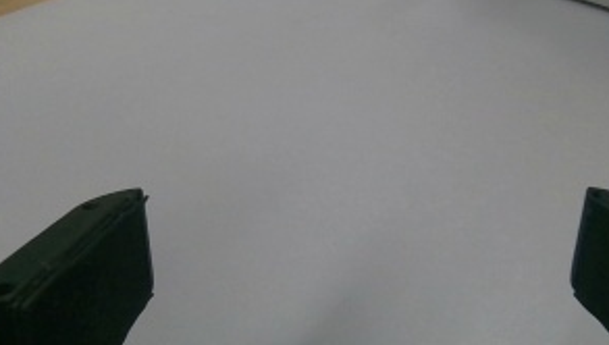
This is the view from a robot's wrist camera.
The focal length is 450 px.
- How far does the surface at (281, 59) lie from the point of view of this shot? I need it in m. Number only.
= 0.291
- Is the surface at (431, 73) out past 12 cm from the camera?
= yes
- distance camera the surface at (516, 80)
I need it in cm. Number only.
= 27.6
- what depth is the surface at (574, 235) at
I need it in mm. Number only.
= 194
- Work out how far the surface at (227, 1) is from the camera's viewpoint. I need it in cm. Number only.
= 34.7
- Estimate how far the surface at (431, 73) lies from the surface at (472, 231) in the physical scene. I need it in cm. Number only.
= 12.2
